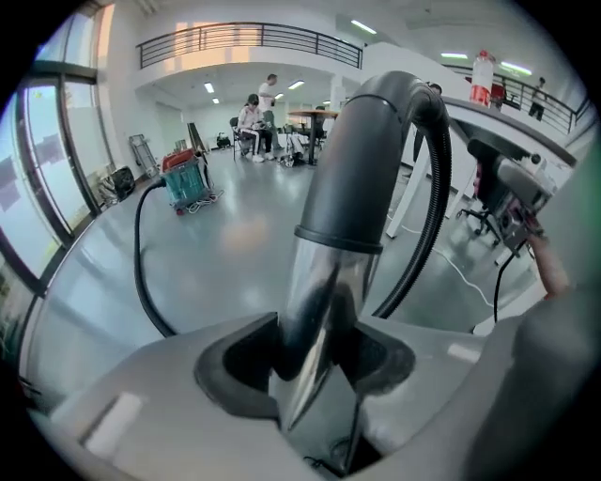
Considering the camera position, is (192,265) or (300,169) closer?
(192,265)

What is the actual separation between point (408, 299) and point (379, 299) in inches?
5.33

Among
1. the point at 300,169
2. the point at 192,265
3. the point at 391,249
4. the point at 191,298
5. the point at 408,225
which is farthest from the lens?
the point at 300,169

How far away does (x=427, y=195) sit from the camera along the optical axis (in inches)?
58.83

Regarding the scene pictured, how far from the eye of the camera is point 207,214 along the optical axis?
896 mm

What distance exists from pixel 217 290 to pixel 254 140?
92.06 inches

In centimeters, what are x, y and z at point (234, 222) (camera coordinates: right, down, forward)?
(-43.5, -12.9, 83.6)

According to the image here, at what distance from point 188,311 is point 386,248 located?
950 millimetres

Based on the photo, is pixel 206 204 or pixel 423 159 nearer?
pixel 423 159

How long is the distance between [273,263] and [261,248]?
11.8 centimetres

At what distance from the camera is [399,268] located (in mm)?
610

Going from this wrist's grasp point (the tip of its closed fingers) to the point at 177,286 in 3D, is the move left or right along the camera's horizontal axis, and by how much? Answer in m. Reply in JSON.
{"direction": "left", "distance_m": 0.551}

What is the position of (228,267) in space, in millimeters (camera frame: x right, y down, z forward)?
(-333, 109, 585)

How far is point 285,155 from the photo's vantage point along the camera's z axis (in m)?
1.922

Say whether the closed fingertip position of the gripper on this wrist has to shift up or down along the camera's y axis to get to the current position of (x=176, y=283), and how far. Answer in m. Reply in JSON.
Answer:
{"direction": "down", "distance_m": 0.126}

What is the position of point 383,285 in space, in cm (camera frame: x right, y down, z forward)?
(33.8, 18.0, 54.6)

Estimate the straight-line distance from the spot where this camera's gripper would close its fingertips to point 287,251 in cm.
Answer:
57.1

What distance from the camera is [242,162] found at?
6.844 feet

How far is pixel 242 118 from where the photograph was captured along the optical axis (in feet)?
5.782

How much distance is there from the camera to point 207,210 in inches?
36.71

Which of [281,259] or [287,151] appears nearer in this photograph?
[281,259]

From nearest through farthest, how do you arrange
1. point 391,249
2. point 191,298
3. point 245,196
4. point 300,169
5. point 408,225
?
point 191,298, point 391,249, point 408,225, point 245,196, point 300,169

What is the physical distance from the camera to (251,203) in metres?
1.020

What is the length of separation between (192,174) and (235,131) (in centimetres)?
181.5

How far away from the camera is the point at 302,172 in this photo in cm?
166.6

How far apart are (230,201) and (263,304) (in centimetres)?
91.1

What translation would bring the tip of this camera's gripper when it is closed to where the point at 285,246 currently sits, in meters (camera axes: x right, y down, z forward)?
(-0.096, -0.034, 0.585)
